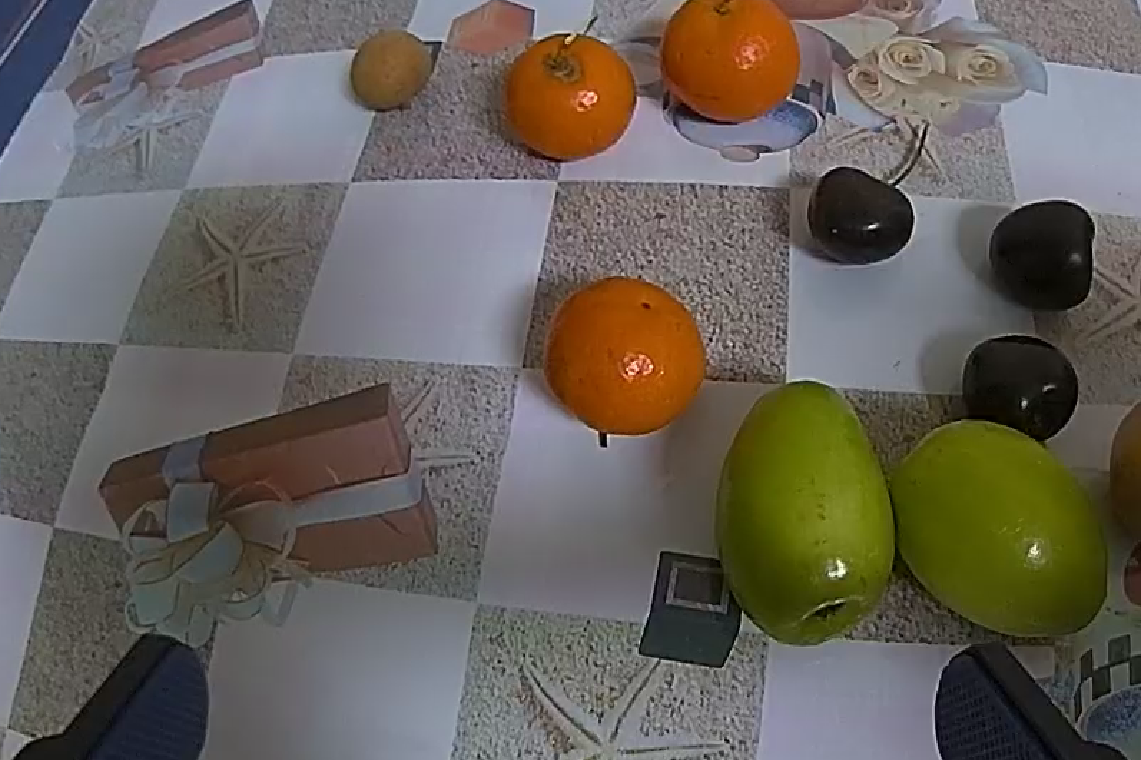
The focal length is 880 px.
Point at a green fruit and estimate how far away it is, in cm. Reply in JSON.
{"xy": [799, 498], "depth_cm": 16.2}
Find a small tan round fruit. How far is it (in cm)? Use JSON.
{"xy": [392, 65], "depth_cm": 25.9}
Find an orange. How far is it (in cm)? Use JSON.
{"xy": [727, 52], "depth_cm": 22.6}
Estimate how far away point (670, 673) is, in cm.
18.3
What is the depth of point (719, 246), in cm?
23.1
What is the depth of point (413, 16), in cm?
29.7
